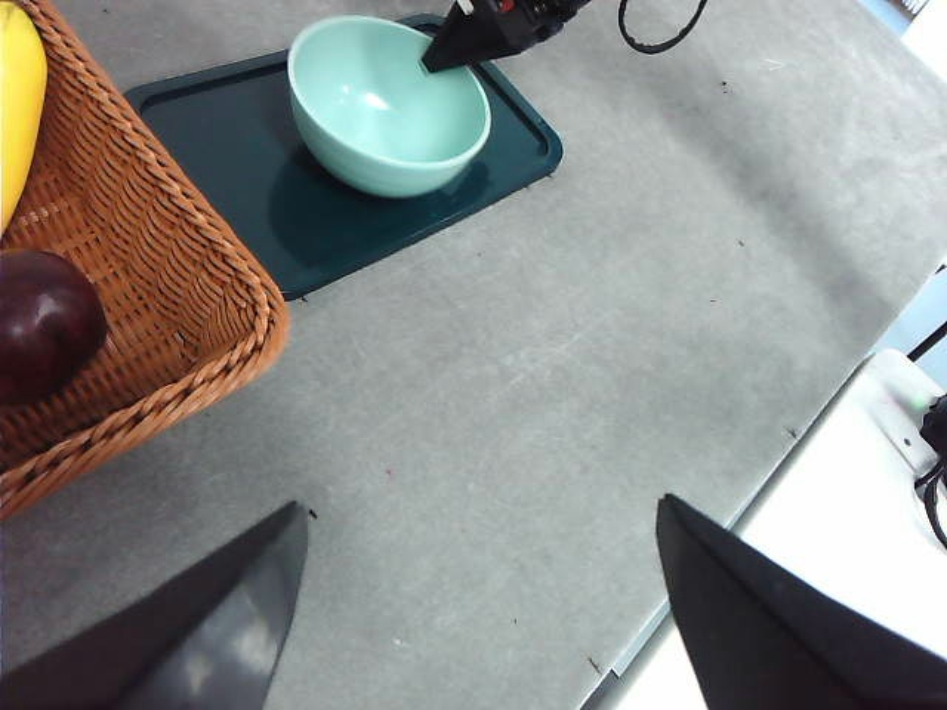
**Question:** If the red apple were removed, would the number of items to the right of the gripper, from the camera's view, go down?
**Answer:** no

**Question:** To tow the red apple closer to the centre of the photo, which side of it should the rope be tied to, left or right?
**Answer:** right

